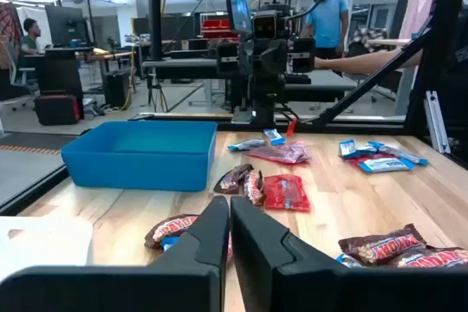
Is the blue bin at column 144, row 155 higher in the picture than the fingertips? yes
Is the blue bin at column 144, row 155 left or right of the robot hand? left
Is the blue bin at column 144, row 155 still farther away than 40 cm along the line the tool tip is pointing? no
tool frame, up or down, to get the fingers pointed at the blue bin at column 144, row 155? down
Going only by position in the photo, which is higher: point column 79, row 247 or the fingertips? the fingertips
